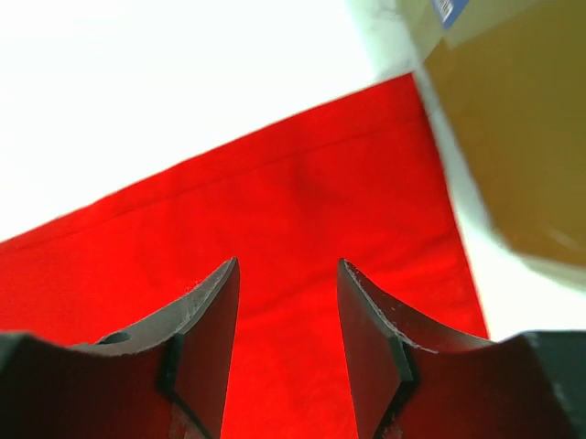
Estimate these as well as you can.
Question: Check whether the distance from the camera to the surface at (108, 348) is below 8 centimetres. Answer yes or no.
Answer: Yes

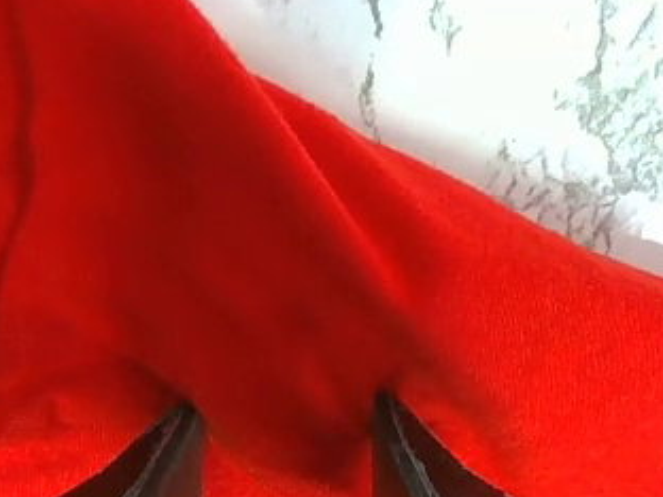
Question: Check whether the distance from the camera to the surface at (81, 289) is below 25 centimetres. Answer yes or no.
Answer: Yes

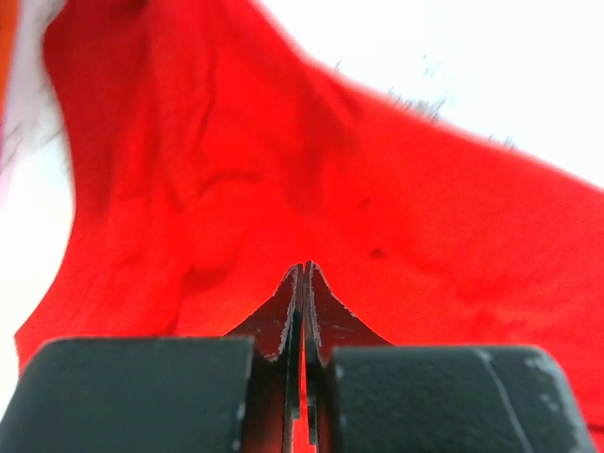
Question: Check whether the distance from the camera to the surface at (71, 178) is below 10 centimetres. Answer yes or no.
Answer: No

